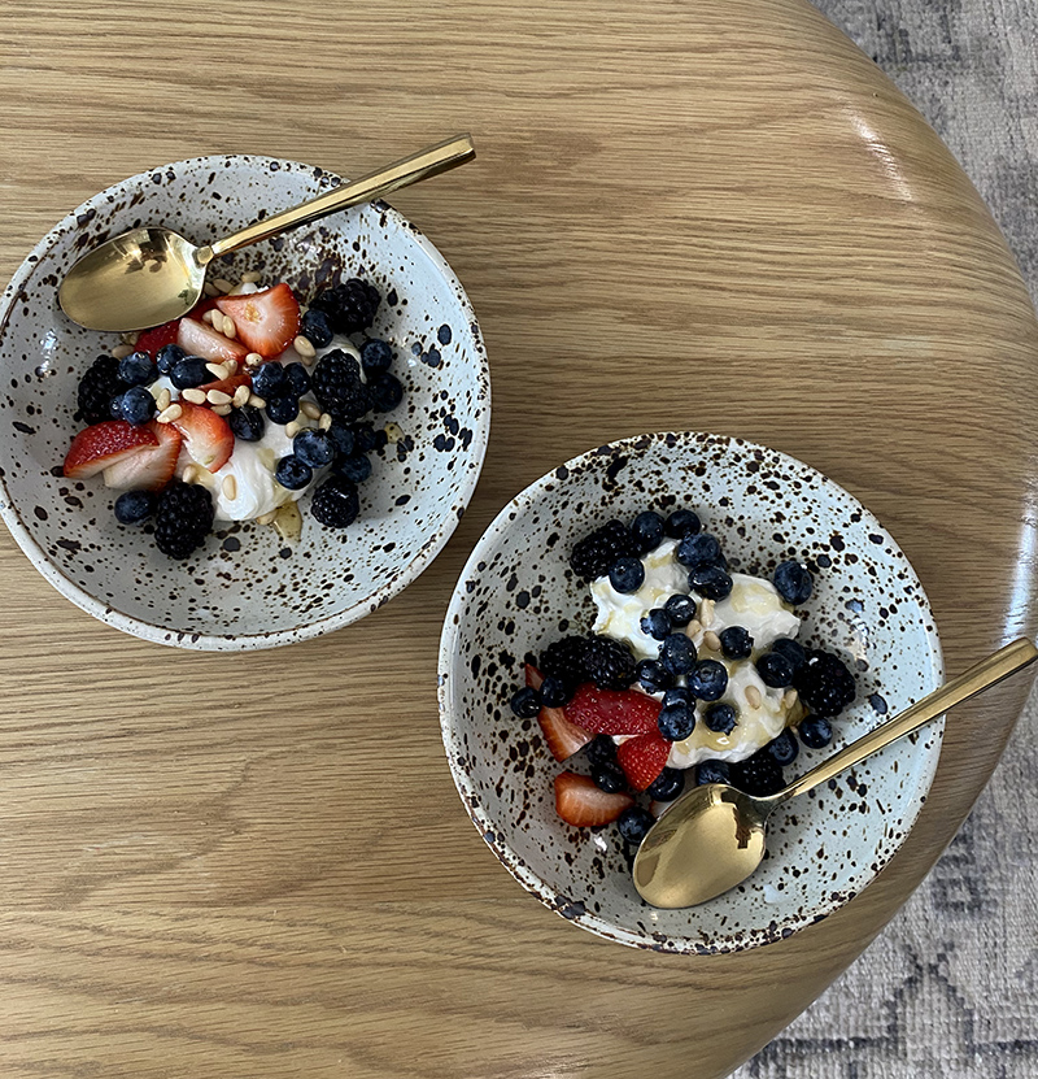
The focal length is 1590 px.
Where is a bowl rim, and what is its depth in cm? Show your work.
Location: (492, 825)
Edges: (578, 455), (725, 953)
Apparent size = √((725 - 578)² + (953 - 455)²) = 519 px
Physical size ≈ 19.9 cm
Distance from the camera = focal length · physical size / apparent size = 1590 · 19.9 / 519 = 61.0 cm
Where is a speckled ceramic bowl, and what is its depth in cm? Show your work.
Location: (557, 605)
Edges: (533, 484), (853, 893)
Apparent size = √((853 - 533)² + (893 - 484)²) = 519 px
Physical size ≈ 21.2 cm
Distance from the camera = focal length · physical size / apparent size = 1590 · 21.2 / 519 = 64.9 cm
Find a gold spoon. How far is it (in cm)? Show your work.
Location: (178, 264)
Edges: (61, 307), (474, 147)
Apparent size = √((474 - 61)² + (307 - 147)²) = 443 px
Physical size ≈ 18.4 cm
Distance from the camera = focal length · physical size / apparent size = 1590 · 18.4 / 443 = 66.0 cm
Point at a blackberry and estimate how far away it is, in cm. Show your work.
Location: (182, 518)
Edges: (171, 557), (192, 484)
Apparent size = √((192 - 171)² + (557 - 484)²) = 76 px
Physical size ≈ 3.1 cm
Distance from the camera = focal length · physical size / apparent size = 1590 · 3.1 / 76 = 64.9 cm
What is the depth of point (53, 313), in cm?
66.3
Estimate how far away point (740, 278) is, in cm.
70.7
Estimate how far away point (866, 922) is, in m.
0.675
